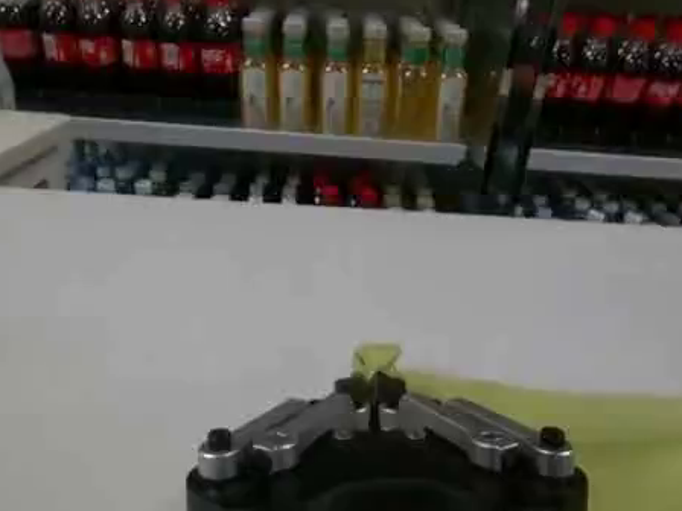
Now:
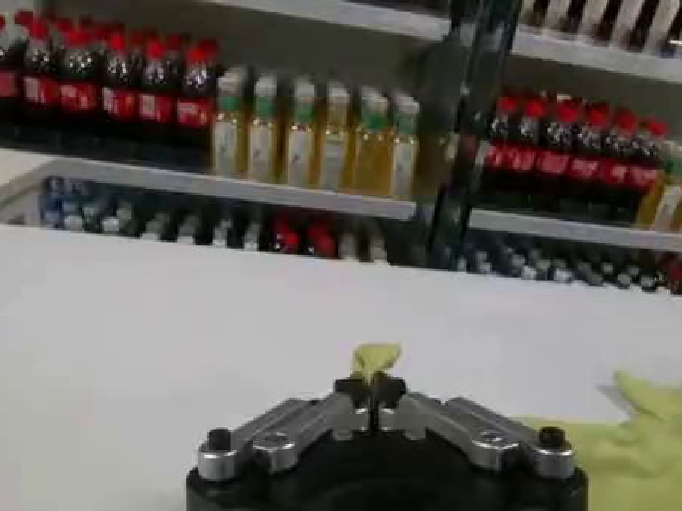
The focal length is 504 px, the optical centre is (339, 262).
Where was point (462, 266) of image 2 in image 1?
[519, 213]
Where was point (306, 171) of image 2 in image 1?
[343, 116]
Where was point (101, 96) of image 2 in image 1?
[121, 49]
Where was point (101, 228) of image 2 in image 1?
[133, 191]
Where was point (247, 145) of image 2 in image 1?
[278, 92]
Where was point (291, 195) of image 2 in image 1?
[328, 144]
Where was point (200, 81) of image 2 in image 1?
[223, 24]
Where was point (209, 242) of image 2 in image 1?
[244, 199]
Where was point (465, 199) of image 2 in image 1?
[522, 138]
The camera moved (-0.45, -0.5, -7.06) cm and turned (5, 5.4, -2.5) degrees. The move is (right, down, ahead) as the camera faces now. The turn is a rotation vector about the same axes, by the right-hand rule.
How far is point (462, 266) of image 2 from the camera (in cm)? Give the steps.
Match in image 1: (519, 213)
Lens distortion: small
Corrected for the turn = (519, 213) rotated by (-5, -5.4, 2.5) degrees = (467, 265)
Shift in x = 467 - 462 = 5 px, too small to triangulate
Depth ~ 122.2 cm
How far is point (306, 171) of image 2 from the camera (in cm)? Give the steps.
Match in image 1: (343, 116)
Lens distortion: small
Corrected for the turn = (343, 116) rotated by (-5, -5.4, 2.5) degrees = (301, 162)
Shift in y = 162 - 171 = -9 px, too small to triangulate
Depth ~ 103.3 cm
